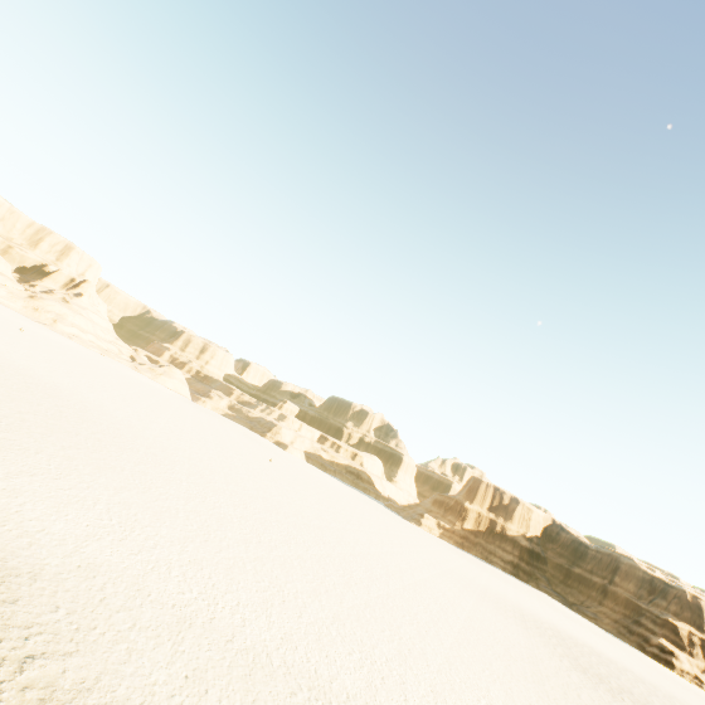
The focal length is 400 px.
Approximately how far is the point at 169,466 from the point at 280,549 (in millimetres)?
8735

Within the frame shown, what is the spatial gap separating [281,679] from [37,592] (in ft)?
17.1

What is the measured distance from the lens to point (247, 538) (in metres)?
17.6

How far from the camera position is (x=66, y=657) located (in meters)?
6.73

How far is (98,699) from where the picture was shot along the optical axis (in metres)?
6.28

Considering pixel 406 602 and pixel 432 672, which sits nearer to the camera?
pixel 432 672

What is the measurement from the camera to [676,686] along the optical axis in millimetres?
46023

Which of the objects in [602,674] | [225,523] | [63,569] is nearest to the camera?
[63,569]

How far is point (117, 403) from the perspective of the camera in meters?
36.1

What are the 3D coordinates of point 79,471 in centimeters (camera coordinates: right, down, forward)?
(-985, 434, 1521)

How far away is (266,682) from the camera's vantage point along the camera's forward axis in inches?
340

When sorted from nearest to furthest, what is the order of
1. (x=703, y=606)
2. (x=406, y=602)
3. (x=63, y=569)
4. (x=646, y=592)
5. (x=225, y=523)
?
(x=63, y=569) < (x=225, y=523) < (x=406, y=602) < (x=703, y=606) < (x=646, y=592)

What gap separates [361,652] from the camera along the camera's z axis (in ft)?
40.5

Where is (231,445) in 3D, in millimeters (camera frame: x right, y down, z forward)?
(-14973, 11609, 51231)

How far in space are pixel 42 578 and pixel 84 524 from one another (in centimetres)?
332

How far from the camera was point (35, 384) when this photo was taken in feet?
85.8

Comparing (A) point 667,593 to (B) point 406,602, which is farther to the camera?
(A) point 667,593

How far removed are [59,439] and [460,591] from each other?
30.6 m

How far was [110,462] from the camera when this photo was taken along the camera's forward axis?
18.1 m

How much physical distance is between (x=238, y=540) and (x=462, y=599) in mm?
21053

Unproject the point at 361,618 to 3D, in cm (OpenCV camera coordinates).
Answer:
(40, 997, 1519)

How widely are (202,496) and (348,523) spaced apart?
67.4 ft

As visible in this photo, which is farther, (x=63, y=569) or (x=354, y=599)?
(x=354, y=599)
